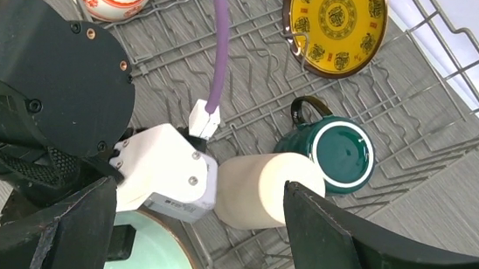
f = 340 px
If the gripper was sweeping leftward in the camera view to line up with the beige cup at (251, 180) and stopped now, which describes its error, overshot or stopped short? overshot
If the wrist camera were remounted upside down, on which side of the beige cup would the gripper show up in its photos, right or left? right
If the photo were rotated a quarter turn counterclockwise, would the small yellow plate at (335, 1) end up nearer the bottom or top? top
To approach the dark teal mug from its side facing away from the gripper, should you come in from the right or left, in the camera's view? right
